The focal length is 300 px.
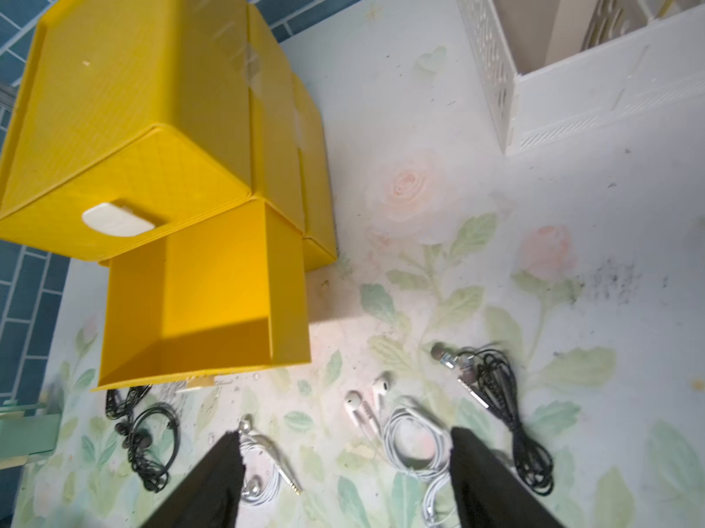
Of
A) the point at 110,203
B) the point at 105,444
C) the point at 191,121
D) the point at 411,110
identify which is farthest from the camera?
the point at 105,444

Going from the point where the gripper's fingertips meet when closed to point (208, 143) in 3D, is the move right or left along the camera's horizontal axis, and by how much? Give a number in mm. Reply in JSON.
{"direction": "left", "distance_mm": 82}

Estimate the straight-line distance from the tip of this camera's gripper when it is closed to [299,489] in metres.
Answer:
0.263

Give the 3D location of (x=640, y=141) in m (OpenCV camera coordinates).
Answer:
(0.251, -0.100, 0.277)

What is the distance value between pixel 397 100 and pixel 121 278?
36.5cm

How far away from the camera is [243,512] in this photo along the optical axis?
0.309 metres

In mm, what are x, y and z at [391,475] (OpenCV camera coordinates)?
(35, 182, 271)

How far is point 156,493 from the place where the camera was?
0.356m

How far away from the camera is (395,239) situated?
1.090 ft

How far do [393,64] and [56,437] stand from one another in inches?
28.90

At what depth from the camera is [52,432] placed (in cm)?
44.3

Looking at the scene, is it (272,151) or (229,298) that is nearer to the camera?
(272,151)

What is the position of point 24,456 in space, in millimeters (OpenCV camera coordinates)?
(-489, 266, 408)

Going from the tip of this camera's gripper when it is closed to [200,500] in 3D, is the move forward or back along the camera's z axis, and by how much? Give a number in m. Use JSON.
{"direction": "back", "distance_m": 0.029}

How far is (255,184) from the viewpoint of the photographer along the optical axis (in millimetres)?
215

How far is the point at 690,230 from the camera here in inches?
9.74

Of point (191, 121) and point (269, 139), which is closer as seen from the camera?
point (191, 121)

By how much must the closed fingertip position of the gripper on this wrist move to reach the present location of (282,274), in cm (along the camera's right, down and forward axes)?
(-5.0, -4.5, 13.4)

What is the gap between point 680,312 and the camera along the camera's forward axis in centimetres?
23.5

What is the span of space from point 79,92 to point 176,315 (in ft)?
0.648

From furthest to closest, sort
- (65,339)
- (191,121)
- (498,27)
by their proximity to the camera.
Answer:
1. (65,339)
2. (498,27)
3. (191,121)

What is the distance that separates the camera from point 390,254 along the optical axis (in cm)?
33.0

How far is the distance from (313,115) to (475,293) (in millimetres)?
273

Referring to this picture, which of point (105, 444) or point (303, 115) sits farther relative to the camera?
point (105, 444)

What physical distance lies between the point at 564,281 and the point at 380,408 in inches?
7.72

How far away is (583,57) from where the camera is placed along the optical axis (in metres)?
0.223

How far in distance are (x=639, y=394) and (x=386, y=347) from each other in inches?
7.67
